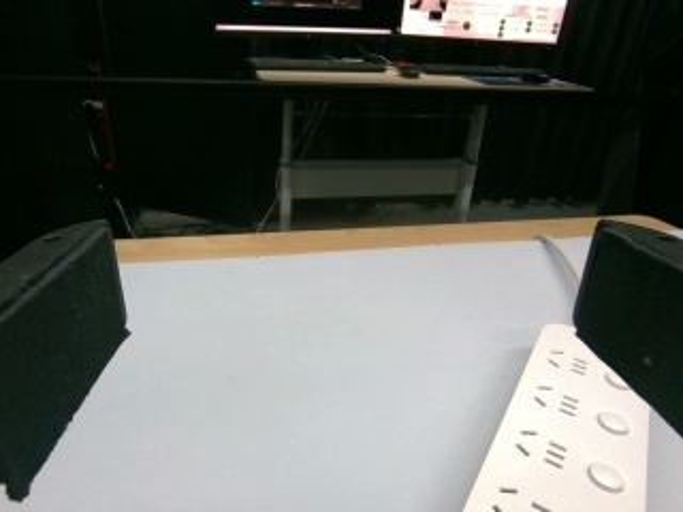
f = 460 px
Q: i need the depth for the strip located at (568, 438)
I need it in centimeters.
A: 25.2 centimeters
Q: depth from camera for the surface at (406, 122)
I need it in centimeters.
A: 222.6 centimeters
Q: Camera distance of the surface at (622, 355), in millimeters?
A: 87 millimeters
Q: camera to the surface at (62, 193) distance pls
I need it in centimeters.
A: 137.6 centimeters
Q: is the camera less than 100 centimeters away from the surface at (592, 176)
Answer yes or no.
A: no
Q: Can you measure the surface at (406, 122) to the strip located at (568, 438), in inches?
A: 83.2 inches
